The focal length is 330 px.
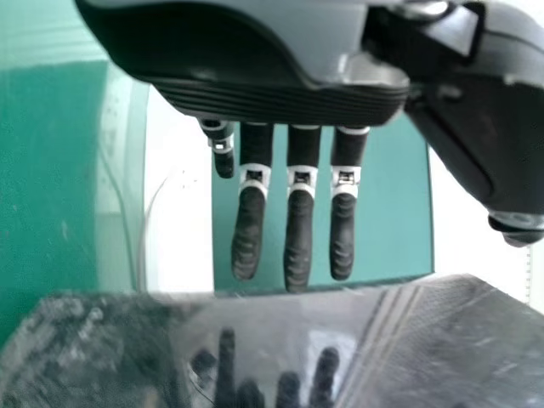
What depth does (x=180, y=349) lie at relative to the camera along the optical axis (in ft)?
0.501

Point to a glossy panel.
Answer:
(272, 319)

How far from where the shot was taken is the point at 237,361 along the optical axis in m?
0.145
